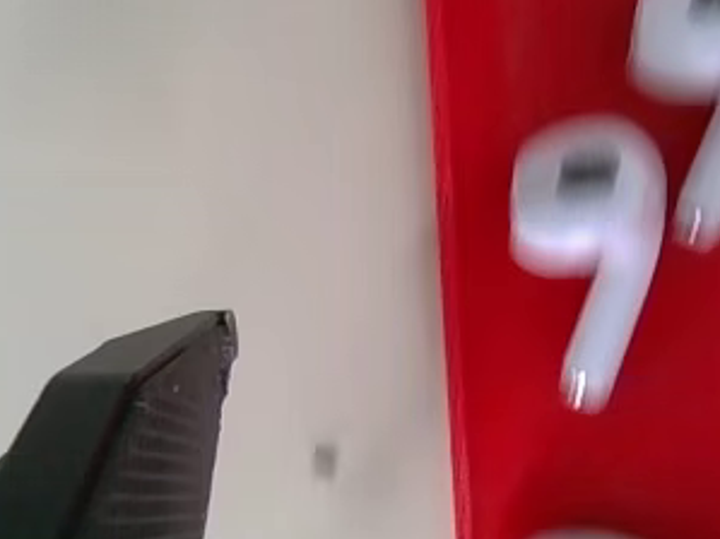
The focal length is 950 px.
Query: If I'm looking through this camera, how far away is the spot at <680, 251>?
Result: Roughly 11.8cm.
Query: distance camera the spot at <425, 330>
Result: Close to 12.8cm.
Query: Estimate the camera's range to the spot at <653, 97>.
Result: About 11.8cm.
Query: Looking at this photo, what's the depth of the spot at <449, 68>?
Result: The camera is 12.1cm from the spot at <449, 68>.
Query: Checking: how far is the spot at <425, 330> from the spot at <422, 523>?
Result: Roughly 2.6cm.
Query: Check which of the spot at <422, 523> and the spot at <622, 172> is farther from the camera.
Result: Farther: the spot at <422, 523>
